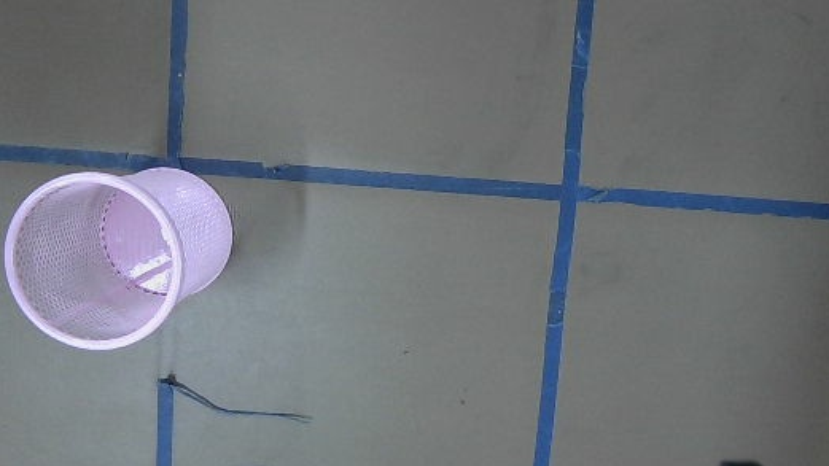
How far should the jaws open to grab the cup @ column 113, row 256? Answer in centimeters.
approx. 12.0 cm
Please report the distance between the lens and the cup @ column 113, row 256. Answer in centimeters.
approx. 45.7 cm
